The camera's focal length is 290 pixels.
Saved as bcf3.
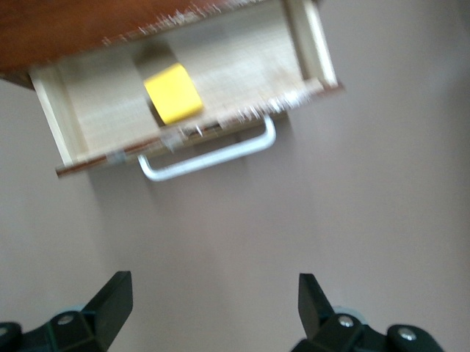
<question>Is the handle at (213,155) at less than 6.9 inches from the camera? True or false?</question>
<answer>False</answer>
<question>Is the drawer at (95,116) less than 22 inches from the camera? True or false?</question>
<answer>True</answer>
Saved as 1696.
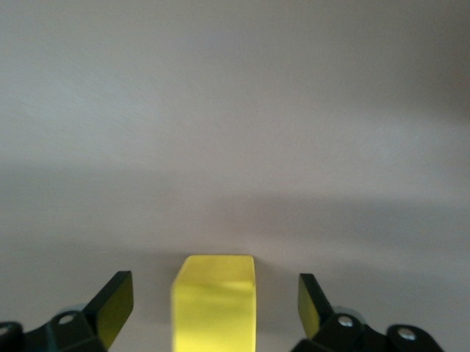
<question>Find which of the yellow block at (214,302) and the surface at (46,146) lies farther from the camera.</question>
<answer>The surface at (46,146)</answer>
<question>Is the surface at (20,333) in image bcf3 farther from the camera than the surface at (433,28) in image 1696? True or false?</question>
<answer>False</answer>
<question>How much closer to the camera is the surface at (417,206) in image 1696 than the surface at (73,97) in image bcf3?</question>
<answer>6.2 inches</answer>
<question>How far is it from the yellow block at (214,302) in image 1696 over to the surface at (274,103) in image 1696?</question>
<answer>5.4 inches</answer>
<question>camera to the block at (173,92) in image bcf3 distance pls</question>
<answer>12.7 inches</answer>
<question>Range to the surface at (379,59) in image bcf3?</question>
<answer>19.4 inches</answer>
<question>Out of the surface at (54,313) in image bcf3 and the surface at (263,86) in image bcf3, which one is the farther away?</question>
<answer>The surface at (54,313) in image bcf3</answer>
